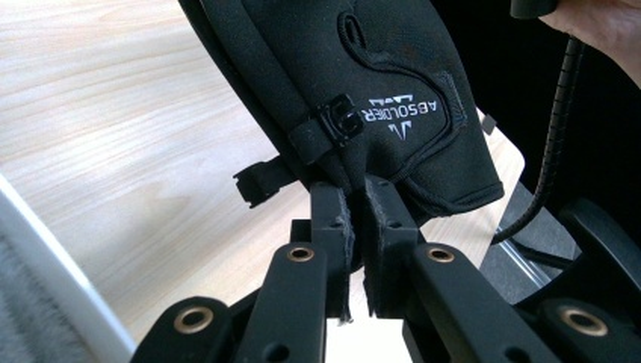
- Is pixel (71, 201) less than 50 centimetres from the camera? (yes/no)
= Yes
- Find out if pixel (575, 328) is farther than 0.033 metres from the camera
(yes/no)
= Yes
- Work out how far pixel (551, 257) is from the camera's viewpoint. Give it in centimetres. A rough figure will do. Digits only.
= 133
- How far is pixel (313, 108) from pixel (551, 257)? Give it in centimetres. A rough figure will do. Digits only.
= 159
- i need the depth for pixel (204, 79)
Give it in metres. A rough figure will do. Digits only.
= 0.31
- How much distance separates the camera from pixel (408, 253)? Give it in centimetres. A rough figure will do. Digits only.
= 8
